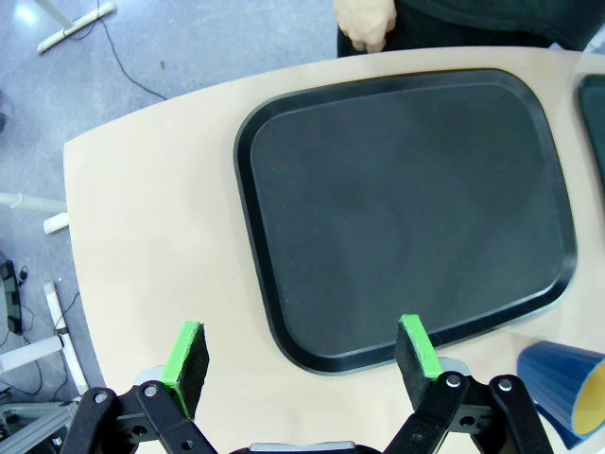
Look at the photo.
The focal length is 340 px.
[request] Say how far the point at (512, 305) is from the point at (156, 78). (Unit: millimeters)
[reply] approx 1439 mm
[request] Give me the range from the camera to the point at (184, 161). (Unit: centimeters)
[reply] Around 32.0 cm.
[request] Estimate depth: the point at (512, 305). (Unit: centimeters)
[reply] It's roughly 30.6 cm from the lens.
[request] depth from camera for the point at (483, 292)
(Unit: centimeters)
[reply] It's roughly 30.7 cm from the lens.
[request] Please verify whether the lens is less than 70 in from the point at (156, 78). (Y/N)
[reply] Y
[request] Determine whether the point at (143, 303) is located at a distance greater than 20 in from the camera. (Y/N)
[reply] N
